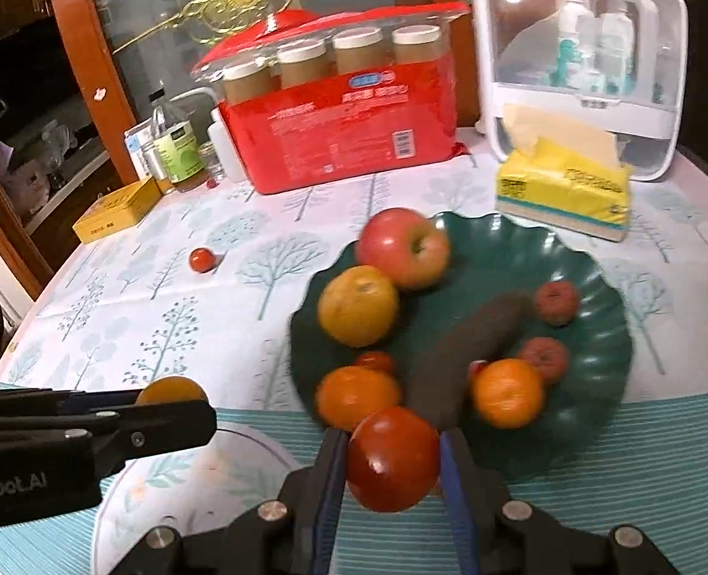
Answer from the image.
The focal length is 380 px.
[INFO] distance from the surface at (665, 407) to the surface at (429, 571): 19cm.
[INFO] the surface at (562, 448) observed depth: 16cm.
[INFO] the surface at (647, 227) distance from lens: 31cm.
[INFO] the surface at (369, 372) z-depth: 20cm.
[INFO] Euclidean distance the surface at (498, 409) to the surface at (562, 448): 4cm.
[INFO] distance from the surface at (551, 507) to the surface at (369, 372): 13cm.
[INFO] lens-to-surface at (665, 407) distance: 18cm.
